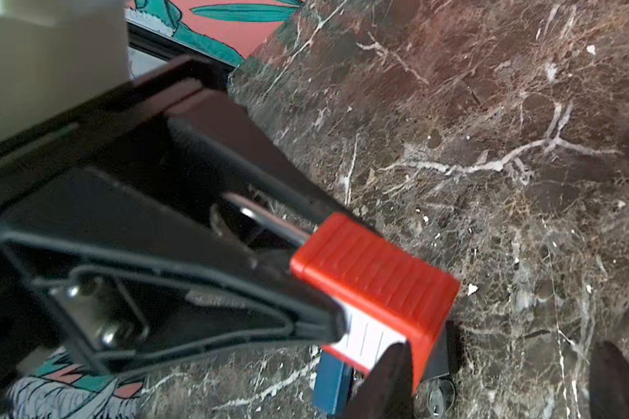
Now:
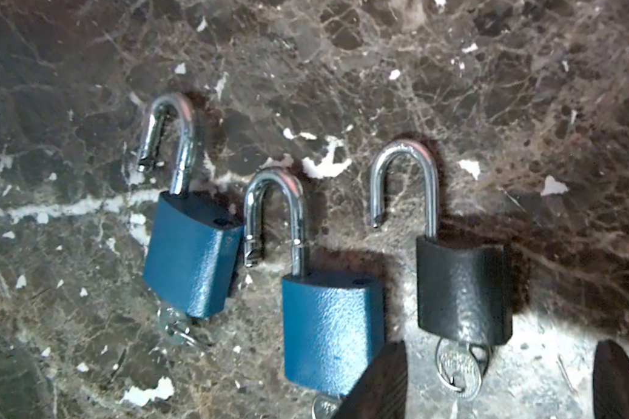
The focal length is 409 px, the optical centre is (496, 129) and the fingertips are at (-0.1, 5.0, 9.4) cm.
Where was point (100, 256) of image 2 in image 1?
[295, 406]
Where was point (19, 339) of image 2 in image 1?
out of view
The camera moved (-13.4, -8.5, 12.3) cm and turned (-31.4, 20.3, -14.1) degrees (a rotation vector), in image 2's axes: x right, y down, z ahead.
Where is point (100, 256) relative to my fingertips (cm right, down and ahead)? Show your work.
Same point in image 1: (295, 406)
Lens distortion: small, but non-square pixels can throw off triangulation
Depth ≈ 18.7 cm
Right of the camera ≈ -18.2 cm
Down from the camera ≈ 5.4 cm
Offset = (right, down, depth) - fingertips = (-18.2, 5.4, 18.7) - (-0.1, 5.0, 9.4) = (-18.1, 0.4, 9.3) cm
Is that point where the fingertips would close? no
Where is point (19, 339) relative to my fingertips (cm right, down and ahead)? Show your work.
Same point in image 1: out of view, so can't triangulate
Depth ≈ 20.4 cm
Right of the camera ≈ -23.9 cm
Down from the camera ≈ 9.8 cm
Offset = (right, down, depth) - fingertips = (-23.9, 9.8, 20.4) - (-0.1, 5.0, 9.4) = (-23.8, 4.8, 11.0) cm
Is that point where the fingertips would close? no
